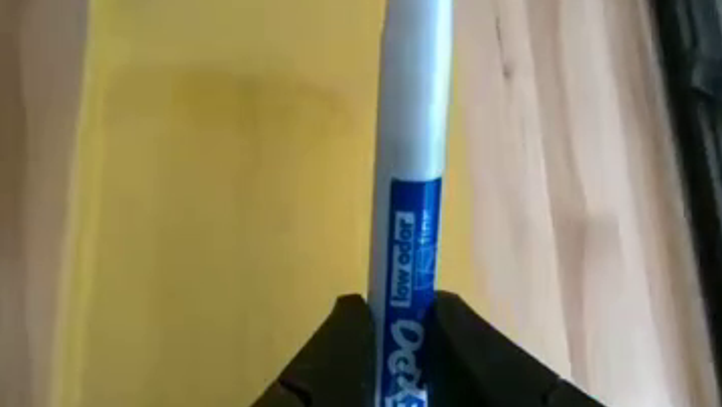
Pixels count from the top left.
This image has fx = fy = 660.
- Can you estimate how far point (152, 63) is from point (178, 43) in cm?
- 1.5 cm.
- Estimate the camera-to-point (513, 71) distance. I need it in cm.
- 34.4 cm.
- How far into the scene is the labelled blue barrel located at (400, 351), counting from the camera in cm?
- 9.9 cm.
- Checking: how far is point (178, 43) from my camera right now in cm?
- 26.9 cm.
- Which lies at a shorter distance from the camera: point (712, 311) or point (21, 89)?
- Point (21, 89).
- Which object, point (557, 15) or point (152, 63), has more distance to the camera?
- Point (557, 15).
